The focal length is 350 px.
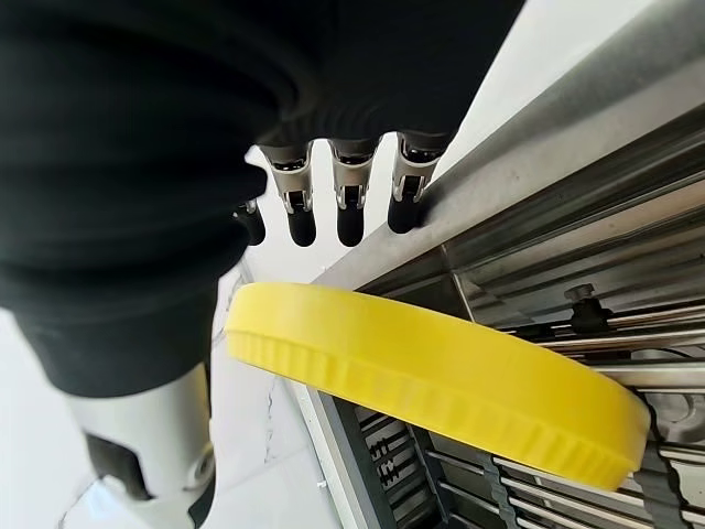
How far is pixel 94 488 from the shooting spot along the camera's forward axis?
405 mm

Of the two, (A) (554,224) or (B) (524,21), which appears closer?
(B) (524,21)

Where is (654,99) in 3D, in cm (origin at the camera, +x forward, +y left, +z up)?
(8.6, -8.0, 4.6)

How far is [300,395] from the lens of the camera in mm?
472

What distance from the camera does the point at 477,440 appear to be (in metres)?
0.110

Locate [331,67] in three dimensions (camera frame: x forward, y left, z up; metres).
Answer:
(0.063, 0.001, 0.039)

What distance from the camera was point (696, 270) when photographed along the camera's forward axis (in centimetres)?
11.9

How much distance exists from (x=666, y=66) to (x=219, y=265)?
0.112 meters

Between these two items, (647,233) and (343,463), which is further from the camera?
(343,463)

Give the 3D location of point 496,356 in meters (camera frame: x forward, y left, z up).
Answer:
(0.108, -0.050, -0.023)

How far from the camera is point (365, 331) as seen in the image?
114 millimetres

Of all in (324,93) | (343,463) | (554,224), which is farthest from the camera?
(343,463)

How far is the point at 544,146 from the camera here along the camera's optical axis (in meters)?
0.113

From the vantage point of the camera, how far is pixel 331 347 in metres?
0.116

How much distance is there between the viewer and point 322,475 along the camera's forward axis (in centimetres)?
46.3

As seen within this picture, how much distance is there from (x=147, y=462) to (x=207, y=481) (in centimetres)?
1.8

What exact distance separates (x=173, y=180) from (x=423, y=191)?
128 millimetres

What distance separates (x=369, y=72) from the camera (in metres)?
0.068

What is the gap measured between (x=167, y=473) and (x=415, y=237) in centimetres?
14.4

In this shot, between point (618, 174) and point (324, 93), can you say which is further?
point (618, 174)

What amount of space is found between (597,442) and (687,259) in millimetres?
71

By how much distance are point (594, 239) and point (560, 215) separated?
17 millimetres

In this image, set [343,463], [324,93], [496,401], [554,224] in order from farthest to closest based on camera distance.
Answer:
[343,463], [554,224], [496,401], [324,93]
